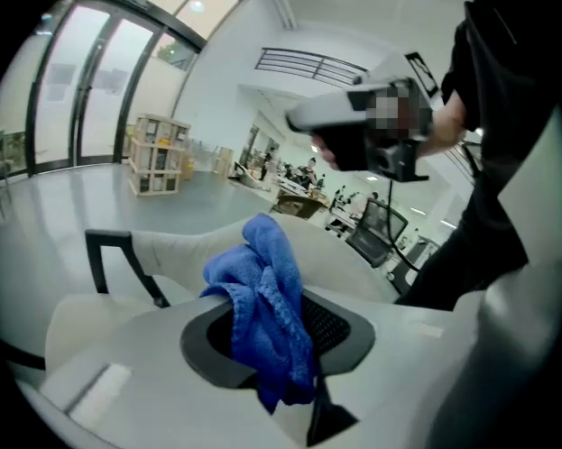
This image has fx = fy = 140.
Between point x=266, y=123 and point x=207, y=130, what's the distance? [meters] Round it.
Just about 3.18 meters.
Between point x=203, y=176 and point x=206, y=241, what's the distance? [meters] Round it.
Just about 3.17 meters.
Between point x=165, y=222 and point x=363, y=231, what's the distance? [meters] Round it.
Just about 2.07 meters.
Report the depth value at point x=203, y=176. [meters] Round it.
2.72 meters or so.
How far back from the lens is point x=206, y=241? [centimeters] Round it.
Roughly 23 centimeters from the viewpoint.
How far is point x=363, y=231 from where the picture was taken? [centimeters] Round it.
Its depth is about 141 centimeters.
